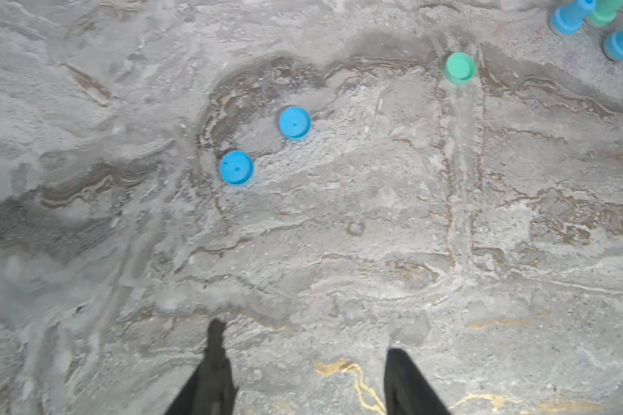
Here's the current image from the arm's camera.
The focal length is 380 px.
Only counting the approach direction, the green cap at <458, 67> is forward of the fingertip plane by 27.1 cm.
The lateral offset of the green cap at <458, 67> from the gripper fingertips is 13.2 cm to the right.
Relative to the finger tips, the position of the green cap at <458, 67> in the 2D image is higher.
